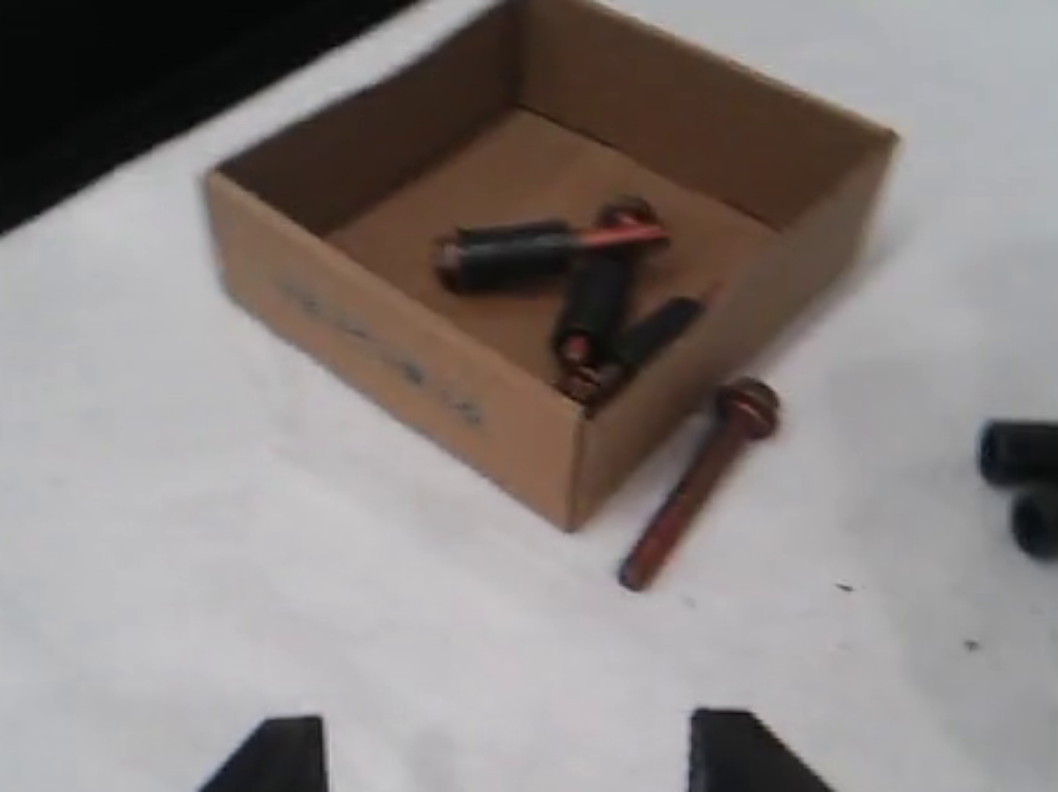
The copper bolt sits 12.5 inches from the camera.
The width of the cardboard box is 6.0 inches.
